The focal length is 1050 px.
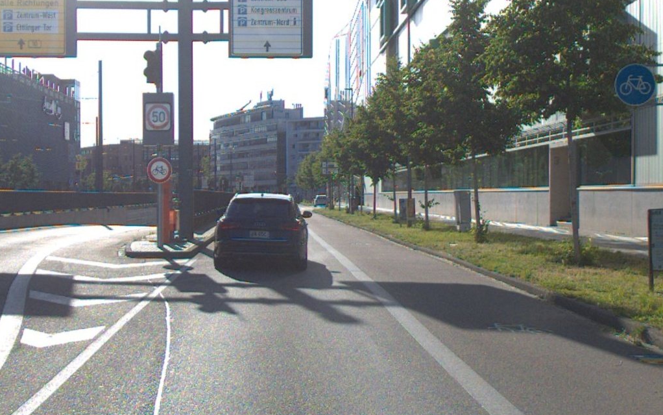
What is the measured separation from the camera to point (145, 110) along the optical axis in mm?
25002

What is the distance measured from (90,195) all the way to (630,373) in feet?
185

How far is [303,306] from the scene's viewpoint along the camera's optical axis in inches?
547

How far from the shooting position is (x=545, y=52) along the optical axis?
19.9 metres

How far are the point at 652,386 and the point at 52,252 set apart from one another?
17604 mm

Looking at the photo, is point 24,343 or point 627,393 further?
point 24,343

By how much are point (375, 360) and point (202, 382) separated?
6.16 feet

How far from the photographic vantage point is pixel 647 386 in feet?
29.2

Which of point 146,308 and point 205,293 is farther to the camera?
point 205,293

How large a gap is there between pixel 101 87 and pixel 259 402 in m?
64.2

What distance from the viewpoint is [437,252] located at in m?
26.7

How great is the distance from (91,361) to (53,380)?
3.43 ft

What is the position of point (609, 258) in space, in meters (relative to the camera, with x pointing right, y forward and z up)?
(5.68, 21.56, -0.99)

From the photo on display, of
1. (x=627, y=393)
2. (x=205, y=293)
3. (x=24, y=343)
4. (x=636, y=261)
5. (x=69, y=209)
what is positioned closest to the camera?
(x=627, y=393)

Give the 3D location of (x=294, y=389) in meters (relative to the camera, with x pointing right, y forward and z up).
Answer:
(-0.29, 8.20, -1.35)

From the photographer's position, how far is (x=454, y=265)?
2197 cm

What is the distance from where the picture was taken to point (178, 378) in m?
8.66

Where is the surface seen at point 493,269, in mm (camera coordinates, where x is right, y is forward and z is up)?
(3115, 20302, -1147)

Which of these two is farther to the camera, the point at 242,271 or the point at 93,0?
the point at 93,0

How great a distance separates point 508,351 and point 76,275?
9.60 meters

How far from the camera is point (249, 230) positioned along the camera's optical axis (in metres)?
19.3

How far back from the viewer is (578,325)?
12.7m

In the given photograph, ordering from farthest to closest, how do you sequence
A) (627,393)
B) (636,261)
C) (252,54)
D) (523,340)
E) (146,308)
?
1. (252,54)
2. (636,261)
3. (146,308)
4. (523,340)
5. (627,393)
